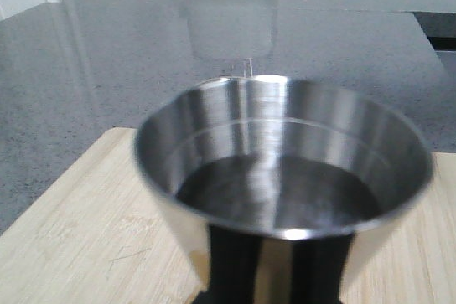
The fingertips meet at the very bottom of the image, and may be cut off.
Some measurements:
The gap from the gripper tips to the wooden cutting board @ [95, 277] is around 11.4cm.
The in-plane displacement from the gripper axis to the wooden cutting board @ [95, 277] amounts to 7.9cm to the left and 4.0cm down.
